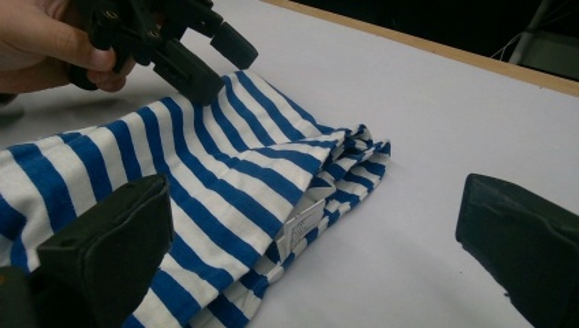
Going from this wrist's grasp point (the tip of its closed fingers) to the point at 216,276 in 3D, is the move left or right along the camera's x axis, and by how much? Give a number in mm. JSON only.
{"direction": "left", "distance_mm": 40}

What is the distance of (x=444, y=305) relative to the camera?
135 millimetres

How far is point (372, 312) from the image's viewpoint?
0.133 meters

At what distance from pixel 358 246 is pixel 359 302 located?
3.0 cm

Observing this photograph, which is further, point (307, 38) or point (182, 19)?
point (307, 38)

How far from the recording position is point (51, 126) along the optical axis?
0.239 meters

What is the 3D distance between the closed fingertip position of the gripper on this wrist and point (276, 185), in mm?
42

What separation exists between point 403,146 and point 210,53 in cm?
25.5

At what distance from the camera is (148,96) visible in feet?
0.920

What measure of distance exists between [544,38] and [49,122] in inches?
69.27

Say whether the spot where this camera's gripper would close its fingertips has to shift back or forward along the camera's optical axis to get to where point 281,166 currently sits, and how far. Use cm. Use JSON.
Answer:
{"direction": "forward", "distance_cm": 4.6}

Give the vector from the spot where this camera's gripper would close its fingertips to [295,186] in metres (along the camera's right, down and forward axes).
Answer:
(-0.006, 0.005, 0.037)

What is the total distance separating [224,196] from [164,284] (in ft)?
0.166

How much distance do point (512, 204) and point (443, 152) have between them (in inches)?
6.34

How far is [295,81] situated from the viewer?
0.304m

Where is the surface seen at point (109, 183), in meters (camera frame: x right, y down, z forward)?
(-0.087, 0.010, 0.143)

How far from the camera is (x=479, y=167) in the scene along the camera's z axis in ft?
0.680

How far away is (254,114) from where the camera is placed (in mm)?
219

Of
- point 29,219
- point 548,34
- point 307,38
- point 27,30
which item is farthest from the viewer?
point 548,34

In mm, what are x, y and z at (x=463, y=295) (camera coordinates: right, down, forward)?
(82, 62, 138)

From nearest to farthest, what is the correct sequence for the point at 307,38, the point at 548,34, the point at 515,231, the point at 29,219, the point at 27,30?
the point at 515,231 < the point at 29,219 < the point at 27,30 < the point at 307,38 < the point at 548,34

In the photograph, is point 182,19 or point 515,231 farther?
point 182,19

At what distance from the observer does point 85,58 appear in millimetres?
196

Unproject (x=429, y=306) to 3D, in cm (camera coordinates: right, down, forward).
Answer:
(6.4, 6.5, 13.5)

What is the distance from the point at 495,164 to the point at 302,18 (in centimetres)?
37.0

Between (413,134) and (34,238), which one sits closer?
(34,238)

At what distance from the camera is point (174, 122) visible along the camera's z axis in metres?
0.180
